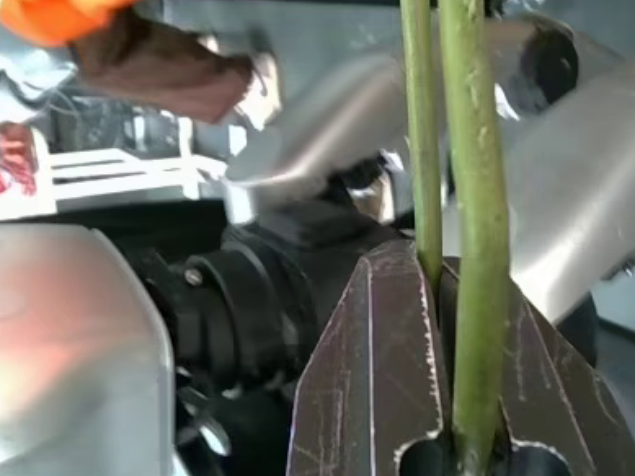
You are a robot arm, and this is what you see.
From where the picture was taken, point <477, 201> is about 6.2 centimeters away.
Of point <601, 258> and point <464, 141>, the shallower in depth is point <464, 141>.
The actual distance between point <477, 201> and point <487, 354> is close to 1.5 centimeters.
